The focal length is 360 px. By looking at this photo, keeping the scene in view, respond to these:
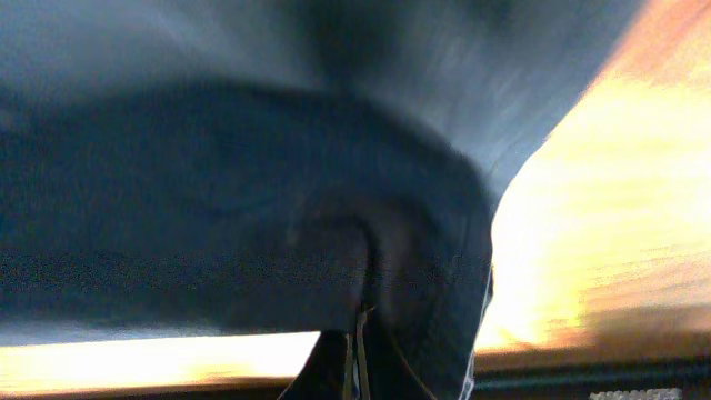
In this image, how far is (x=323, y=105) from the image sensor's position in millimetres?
141

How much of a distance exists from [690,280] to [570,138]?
0.367ft

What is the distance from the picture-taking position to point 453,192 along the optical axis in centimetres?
15.8

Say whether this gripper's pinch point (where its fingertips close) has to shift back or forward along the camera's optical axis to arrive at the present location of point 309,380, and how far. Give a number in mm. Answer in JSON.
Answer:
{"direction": "back", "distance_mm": 35}

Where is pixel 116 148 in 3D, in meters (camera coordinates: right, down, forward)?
(-0.097, -0.021, 0.147)

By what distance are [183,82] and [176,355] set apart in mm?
171

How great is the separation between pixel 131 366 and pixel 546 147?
0.877 ft

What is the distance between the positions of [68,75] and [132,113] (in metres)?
0.024

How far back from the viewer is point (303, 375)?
62mm

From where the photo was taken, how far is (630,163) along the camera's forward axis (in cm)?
15.0

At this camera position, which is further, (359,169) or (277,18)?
(359,169)

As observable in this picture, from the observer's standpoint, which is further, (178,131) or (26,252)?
(26,252)

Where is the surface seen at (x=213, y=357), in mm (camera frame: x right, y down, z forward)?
(-86, 98, 222)

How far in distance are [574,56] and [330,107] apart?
0.091 metres

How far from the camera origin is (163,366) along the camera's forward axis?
0.748ft

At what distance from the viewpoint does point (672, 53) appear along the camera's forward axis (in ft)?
0.425

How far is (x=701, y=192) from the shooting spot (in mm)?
156

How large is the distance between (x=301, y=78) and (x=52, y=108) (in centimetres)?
9.8

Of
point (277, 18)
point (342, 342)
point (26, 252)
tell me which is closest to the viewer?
point (342, 342)

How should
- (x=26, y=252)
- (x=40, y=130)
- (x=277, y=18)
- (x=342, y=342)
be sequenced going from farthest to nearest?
(x=26, y=252) > (x=40, y=130) > (x=277, y=18) > (x=342, y=342)

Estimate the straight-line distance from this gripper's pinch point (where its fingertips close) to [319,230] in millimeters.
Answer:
75

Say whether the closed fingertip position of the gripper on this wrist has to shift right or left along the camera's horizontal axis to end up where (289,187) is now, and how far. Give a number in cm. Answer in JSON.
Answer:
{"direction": "left", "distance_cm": 2.7}

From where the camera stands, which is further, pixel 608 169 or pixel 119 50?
pixel 608 169

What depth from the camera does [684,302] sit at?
0.189m

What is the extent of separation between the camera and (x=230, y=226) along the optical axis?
167mm

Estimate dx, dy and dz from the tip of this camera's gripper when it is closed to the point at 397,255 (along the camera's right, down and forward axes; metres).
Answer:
(0.021, -0.009, 0.072)

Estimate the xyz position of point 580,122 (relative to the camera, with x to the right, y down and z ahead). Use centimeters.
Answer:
(9.1, -3.0, 14.2)
